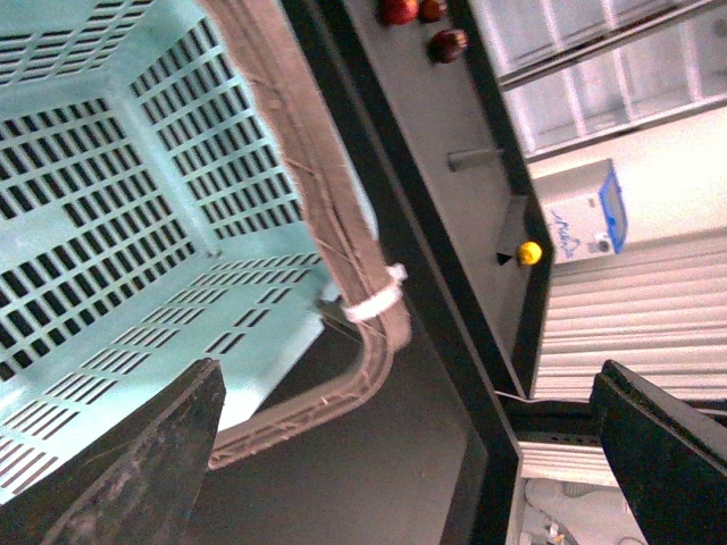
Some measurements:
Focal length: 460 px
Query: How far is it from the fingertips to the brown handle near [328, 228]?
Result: About 10.5 centimeters.
